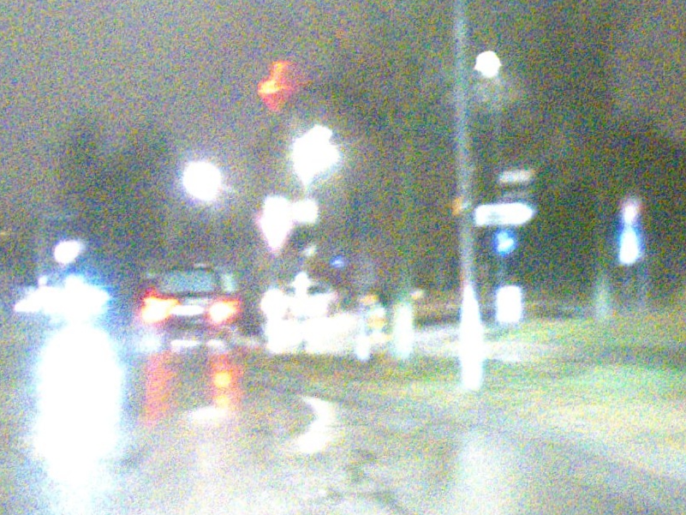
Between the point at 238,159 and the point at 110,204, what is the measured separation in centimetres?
2877

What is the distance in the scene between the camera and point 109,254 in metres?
55.8

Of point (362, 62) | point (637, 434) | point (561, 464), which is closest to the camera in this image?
point (561, 464)

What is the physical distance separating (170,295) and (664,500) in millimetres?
24269

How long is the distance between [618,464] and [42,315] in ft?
240

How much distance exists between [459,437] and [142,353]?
20059mm

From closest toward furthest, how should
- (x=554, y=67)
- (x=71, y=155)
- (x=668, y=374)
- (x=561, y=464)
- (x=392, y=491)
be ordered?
(x=392, y=491), (x=561, y=464), (x=668, y=374), (x=554, y=67), (x=71, y=155)

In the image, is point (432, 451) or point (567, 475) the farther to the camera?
point (432, 451)

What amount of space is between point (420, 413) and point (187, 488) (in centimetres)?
594

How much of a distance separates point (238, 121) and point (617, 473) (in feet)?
59.0

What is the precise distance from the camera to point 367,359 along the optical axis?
2632cm

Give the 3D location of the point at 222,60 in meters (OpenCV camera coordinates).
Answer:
(-2.04, -3.22, 24.18)

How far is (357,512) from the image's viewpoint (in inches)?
358

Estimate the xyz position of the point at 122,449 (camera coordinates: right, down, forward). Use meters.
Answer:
(-2.07, 1.75, 13.56)

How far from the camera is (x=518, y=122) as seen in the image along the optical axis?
35973 millimetres

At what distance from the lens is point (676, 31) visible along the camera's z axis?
14.6 metres

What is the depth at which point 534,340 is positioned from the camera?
100 feet

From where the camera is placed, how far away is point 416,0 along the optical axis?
2315 cm

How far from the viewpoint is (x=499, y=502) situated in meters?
9.47

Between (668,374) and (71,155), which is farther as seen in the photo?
(71,155)

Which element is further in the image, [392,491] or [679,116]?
[679,116]

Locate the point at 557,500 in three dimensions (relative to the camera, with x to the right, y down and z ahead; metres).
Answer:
(1.46, 1.58, 9.31)

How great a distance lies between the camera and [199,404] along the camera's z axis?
32792mm
